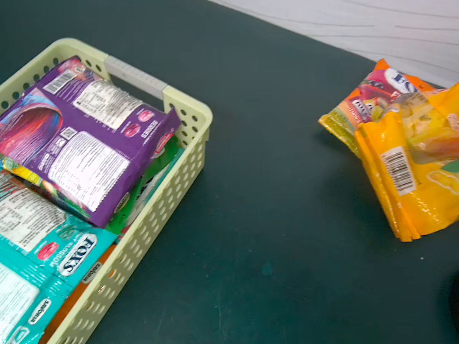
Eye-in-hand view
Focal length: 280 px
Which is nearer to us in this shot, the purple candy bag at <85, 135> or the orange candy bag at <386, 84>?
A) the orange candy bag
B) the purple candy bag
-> B)
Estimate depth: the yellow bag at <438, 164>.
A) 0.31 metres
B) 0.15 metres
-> A)
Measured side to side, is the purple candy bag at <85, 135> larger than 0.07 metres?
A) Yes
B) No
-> A)
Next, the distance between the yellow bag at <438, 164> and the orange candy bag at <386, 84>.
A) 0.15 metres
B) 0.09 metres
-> A)
